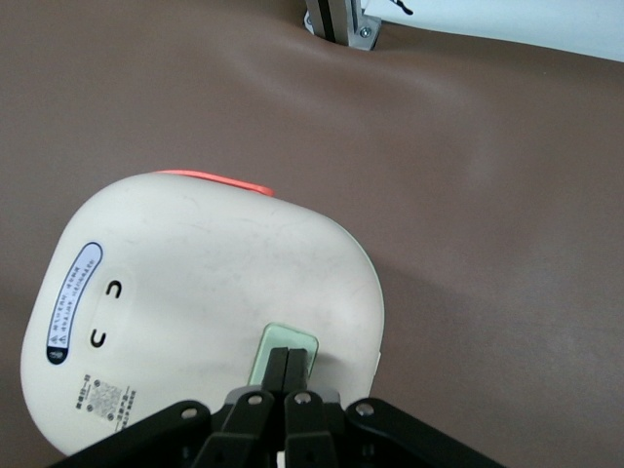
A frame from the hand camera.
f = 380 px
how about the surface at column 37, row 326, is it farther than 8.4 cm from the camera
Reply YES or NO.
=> YES.
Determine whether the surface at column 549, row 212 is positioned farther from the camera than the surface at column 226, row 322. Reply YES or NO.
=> YES.
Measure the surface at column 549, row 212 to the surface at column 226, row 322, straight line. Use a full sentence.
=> The surface at column 226, row 322 lies at a distance from the surface at column 549, row 212 of about 30.2 cm.
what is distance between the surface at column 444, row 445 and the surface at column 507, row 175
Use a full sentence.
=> Measured in 3D, the distance from the surface at column 444, row 445 to the surface at column 507, row 175 is 31.4 cm.
